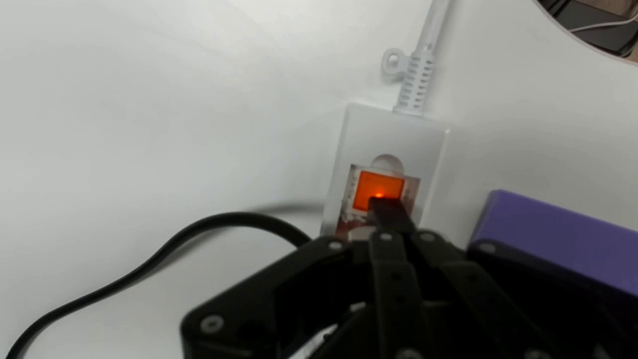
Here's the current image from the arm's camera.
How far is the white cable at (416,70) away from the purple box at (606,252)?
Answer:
0.154 m
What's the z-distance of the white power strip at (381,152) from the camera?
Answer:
0.169 m
